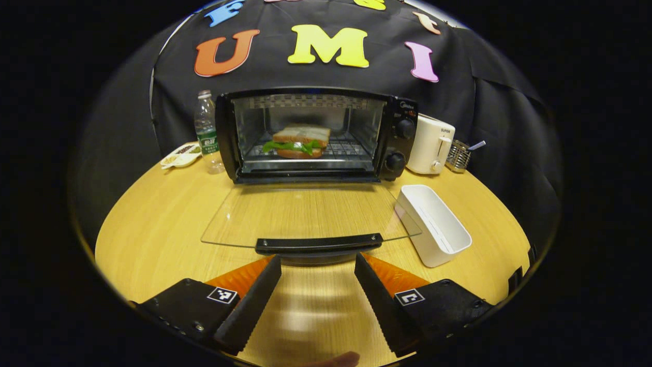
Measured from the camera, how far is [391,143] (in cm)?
26.5

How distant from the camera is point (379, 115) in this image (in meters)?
0.254

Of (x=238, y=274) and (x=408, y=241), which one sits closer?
(x=238, y=274)

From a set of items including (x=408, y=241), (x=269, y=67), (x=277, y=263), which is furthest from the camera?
(x=269, y=67)

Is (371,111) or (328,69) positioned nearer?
(371,111)

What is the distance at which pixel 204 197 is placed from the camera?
0.849 feet

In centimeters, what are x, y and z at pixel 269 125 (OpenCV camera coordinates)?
(-15.3, -18.3, 40.9)

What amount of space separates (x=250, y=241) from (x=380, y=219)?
0.197 meters

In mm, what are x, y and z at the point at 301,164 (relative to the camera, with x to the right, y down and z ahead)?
(-45, -39, 298)

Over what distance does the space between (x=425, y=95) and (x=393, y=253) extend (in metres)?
0.810

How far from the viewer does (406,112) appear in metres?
0.234

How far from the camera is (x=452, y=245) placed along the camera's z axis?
0.592ft

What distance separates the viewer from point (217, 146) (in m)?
0.305

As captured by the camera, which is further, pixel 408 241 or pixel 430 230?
pixel 408 241

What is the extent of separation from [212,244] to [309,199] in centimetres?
17.8

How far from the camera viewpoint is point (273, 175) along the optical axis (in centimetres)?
28.0

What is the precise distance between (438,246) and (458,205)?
0.700ft

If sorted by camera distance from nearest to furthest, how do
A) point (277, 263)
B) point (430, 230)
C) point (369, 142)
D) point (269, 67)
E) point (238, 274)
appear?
point (238, 274)
point (277, 263)
point (430, 230)
point (369, 142)
point (269, 67)

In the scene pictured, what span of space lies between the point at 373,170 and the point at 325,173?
0.090m

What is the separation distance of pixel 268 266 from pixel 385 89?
77.3 cm

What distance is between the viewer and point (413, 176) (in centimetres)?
36.6

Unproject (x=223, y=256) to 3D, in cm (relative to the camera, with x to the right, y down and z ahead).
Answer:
(-13.5, 10.8, 16.8)

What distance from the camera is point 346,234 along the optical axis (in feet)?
0.717
